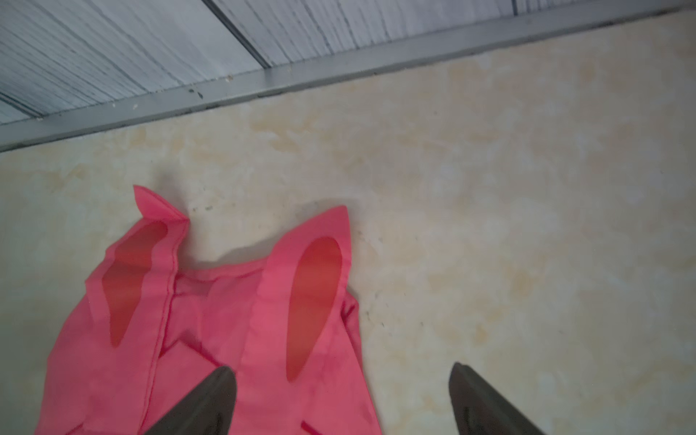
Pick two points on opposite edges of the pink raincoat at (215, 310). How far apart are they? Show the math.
True span ≈ 22.2 cm
Edges: (73, 310), (357, 310)
Span in the image = 357 − 73 = 284 px
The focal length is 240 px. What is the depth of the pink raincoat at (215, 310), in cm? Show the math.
Depth = focal length × true span ÷ span in the image = 240 × 22.2 ÷ 284 = 18.8 cm
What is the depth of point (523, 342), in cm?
17.9
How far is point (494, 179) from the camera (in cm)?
19.3
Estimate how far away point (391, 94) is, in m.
0.21
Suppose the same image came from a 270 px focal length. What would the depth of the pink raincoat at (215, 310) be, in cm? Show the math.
Depth = focal length × true span ÷ span in the image = 270 × 22.2 ÷ 284 = 21.1 cm
